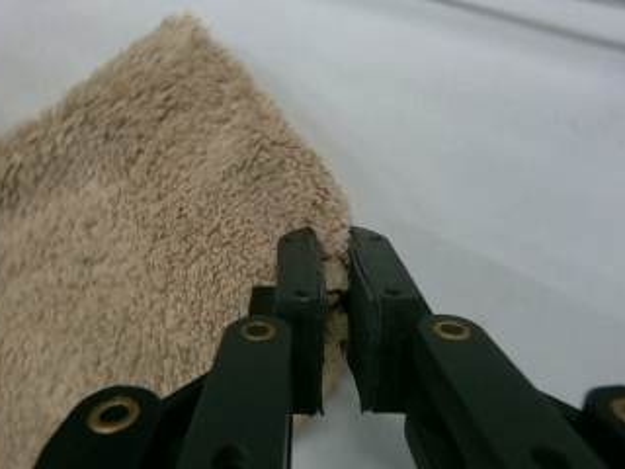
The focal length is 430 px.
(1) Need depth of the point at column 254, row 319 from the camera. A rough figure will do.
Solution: The estimated depth of the point at column 254, row 319 from the camera is 72 mm.
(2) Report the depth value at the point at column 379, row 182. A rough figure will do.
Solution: The depth of the point at column 379, row 182 is 146 mm.
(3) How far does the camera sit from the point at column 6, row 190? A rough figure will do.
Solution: The distance between the lens and the point at column 6, row 190 is 137 mm.
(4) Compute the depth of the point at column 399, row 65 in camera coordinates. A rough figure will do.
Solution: By my estimate, the point at column 399, row 65 is 168 mm from the camera.
